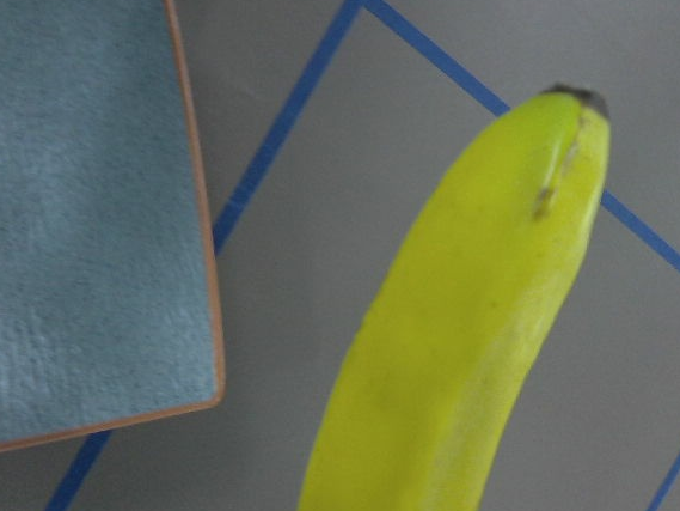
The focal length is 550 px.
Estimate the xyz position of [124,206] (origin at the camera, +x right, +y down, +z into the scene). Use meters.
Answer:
(-0.098, -0.022, 0.251)

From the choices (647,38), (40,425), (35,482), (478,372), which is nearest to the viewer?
(478,372)

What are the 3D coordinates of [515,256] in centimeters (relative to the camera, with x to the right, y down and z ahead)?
(3.7, 0.0, 11.7)

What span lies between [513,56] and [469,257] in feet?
0.89

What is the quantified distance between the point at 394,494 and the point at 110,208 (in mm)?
194

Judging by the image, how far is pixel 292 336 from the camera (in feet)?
1.08

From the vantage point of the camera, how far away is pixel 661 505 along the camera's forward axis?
44.8cm

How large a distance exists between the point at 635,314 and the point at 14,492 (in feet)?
1.37

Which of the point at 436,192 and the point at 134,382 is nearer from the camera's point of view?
the point at 436,192

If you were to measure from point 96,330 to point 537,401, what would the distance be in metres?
0.30

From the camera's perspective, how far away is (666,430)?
0.44 m

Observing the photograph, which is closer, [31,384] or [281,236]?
[31,384]

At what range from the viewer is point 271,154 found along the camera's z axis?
31.0cm

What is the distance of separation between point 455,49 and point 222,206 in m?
0.17

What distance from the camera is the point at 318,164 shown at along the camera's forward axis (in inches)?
12.55

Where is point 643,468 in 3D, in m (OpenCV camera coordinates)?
(0.239, 0.167, 0.436)

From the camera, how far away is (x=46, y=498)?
0.30m

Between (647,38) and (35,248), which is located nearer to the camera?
(35,248)

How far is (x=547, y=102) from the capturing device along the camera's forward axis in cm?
13.0

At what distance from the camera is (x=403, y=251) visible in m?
0.13

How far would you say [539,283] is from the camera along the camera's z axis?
11.8 centimetres

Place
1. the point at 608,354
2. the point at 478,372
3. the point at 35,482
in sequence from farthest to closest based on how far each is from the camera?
the point at 608,354 > the point at 35,482 > the point at 478,372

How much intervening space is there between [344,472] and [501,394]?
0.123 ft
